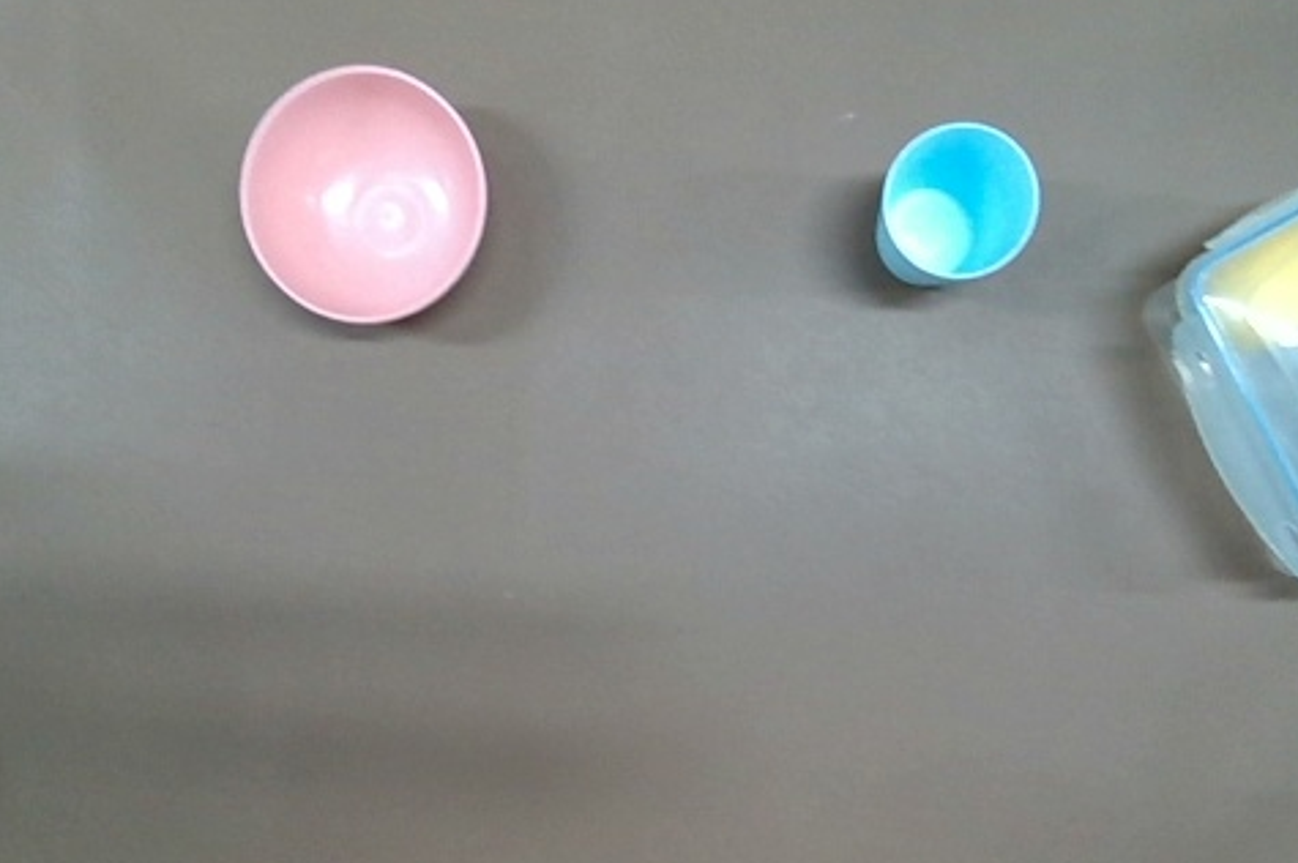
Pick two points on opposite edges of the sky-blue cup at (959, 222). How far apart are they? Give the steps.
True size ≈ 8.6 cm
Endpoints: (959, 124), (959, 279)
Size in pixels = 279 - 124 = 155 px
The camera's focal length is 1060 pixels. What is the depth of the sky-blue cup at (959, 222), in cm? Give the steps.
Depth = focal length * true size / size in pixels = 1060 * 8.6 / 155 = 58.8 cm
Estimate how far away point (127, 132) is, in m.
0.61
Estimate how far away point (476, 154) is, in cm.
55.9
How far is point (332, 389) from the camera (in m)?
0.62
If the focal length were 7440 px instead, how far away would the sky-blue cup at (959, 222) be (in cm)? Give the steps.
Depth = focal length * true size / size in pixels = 7440 * 8.6 / 155 = 412.8 cm
